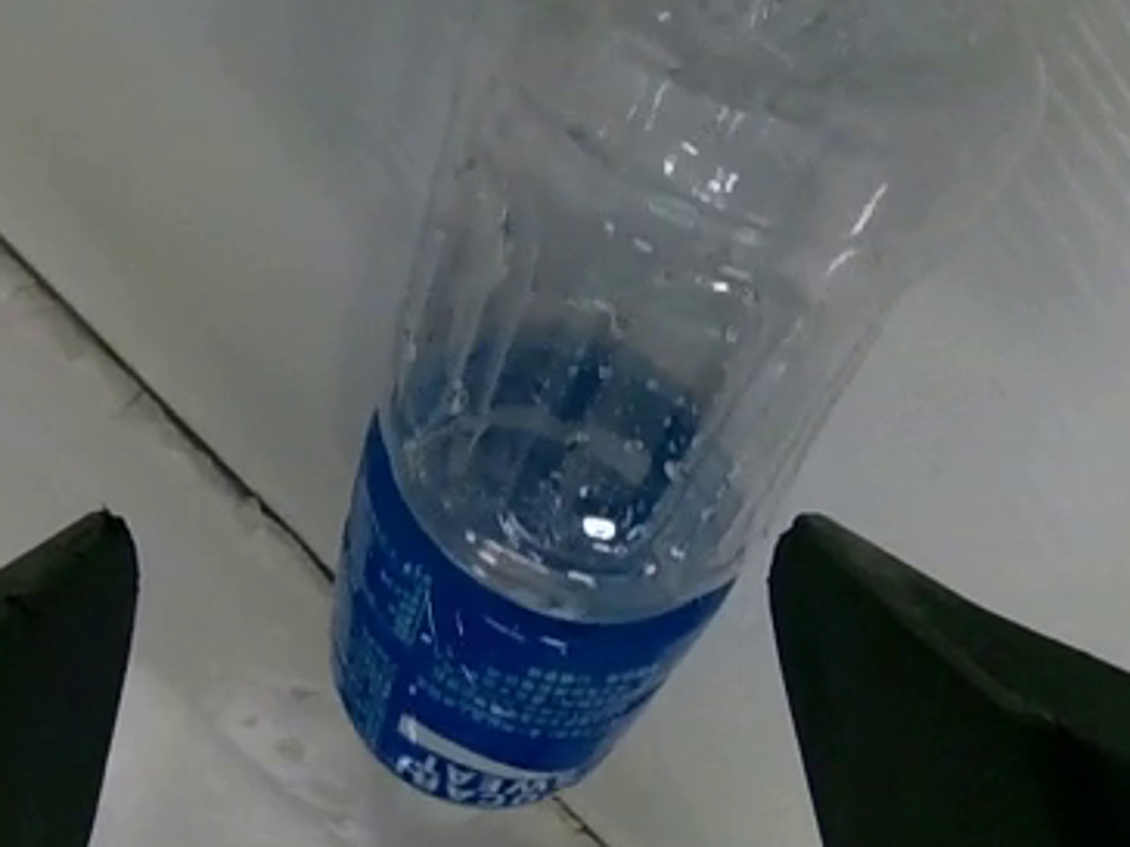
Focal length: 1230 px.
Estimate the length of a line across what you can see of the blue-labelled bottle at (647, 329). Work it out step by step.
True span ≈ 7.8 cm
Edge pixels: (429, 211), (817, 421)
Span in the image = √((817 − 429)² + (421 − 211)²) = 441 px
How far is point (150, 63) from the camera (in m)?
0.222
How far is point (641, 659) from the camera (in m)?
0.193
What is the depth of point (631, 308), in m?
0.215
